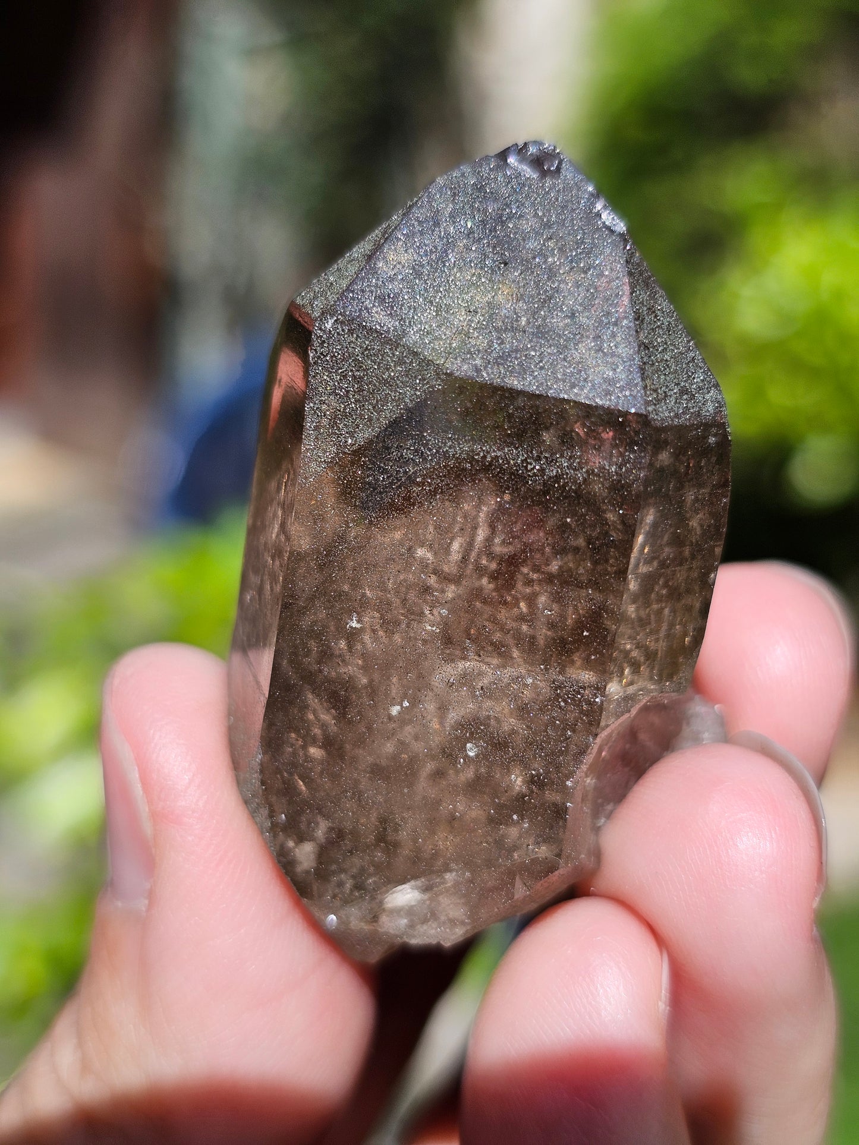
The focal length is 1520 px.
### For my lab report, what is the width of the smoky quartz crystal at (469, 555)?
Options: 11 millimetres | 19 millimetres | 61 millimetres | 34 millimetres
34 millimetres

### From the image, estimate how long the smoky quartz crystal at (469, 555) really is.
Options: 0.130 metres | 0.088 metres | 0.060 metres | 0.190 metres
0.060 metres

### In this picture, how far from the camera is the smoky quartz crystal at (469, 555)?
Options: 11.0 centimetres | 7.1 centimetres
11.0 centimetres

